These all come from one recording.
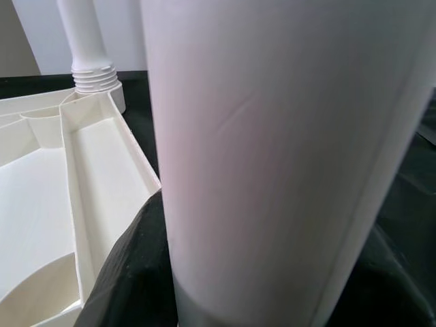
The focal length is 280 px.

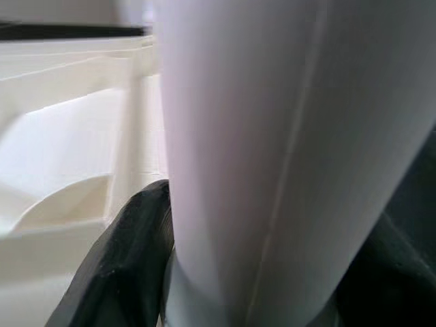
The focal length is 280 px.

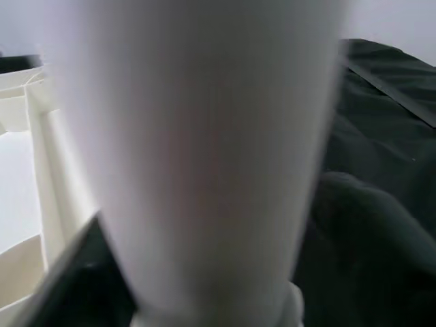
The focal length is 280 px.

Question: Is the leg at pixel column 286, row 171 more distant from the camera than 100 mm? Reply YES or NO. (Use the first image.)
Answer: NO.

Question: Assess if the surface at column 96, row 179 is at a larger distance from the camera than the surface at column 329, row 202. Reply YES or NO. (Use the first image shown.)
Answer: YES.

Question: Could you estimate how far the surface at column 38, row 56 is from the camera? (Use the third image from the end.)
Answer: About 453 mm.

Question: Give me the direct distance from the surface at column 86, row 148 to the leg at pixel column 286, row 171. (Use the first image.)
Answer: About 264 mm.

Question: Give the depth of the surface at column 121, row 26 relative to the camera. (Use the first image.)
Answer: About 428 mm.

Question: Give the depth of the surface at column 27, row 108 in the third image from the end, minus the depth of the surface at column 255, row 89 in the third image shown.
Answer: 253 mm.

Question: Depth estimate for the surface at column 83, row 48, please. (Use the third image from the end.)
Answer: About 351 mm.

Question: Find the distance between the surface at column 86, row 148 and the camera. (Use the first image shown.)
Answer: About 272 mm.

